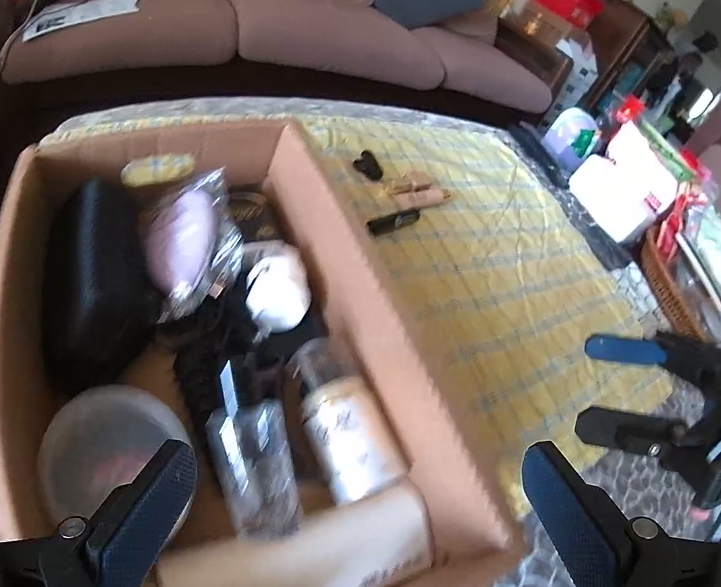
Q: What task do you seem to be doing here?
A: Probably moving small items into or out of a cardboard box.
Q: Camera distance of the surface at <192, 18>?
A: ~69.7 cm
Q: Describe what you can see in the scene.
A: An open cardboard box holds assorted items, including a black case, a purple object in clear plastic, a clear bottle and a round translucent container. It sits on a table with a yellow checked cloth, where a few small items lie beside it. Behind the table is a brownish sofa, and another gripper and some clutter are visible on the right.
